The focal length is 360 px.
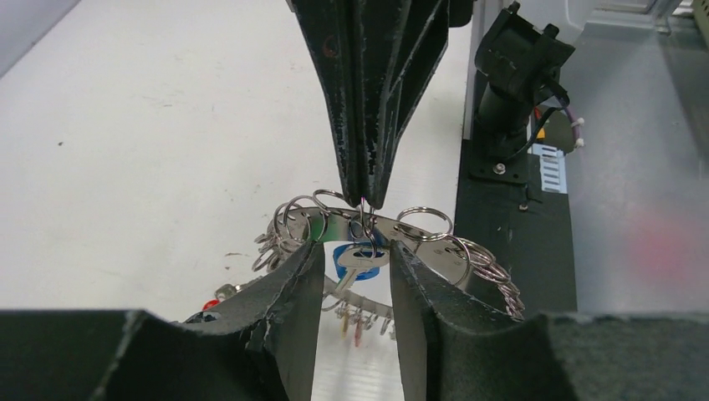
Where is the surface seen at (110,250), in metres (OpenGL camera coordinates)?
(-0.278, -0.051, -0.401)

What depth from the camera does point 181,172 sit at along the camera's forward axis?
1.479 ft

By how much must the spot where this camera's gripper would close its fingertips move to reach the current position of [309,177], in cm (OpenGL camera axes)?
(-5.9, 5.1, -29.3)

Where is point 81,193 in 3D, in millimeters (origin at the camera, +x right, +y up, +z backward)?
(-341, 14, -440)

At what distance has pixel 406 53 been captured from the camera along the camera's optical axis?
0.119 meters

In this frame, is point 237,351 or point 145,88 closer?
point 237,351

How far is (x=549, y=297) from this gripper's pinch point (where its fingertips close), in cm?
29.5

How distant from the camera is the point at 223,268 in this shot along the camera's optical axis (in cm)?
38.7

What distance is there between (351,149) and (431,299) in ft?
0.191

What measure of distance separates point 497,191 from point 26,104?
2.187 feet

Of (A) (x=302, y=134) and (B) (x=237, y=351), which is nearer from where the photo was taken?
(B) (x=237, y=351)

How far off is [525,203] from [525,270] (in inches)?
3.21

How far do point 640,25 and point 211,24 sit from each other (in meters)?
0.698

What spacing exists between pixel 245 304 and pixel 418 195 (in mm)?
359

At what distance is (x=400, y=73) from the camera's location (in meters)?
0.119

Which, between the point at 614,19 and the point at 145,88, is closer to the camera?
the point at 145,88

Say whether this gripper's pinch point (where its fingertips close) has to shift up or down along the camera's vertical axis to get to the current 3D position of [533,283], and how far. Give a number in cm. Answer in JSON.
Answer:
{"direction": "down", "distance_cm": 6.2}

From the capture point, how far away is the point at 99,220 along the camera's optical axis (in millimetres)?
420

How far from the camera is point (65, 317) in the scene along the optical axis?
1.33 inches

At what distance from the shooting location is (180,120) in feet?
1.621

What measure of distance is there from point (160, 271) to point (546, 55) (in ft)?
1.477

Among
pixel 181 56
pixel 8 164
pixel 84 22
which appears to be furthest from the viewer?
pixel 84 22

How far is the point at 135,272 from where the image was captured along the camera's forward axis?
15.26 inches

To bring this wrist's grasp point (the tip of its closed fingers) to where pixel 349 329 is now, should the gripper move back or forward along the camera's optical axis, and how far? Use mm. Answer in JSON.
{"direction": "forward", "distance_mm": 203}

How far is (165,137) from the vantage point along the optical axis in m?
0.481

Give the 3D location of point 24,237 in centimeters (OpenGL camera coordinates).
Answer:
(-38.5, -3.8, -41.2)

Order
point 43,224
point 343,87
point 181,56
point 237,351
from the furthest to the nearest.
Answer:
point 181,56, point 43,224, point 343,87, point 237,351
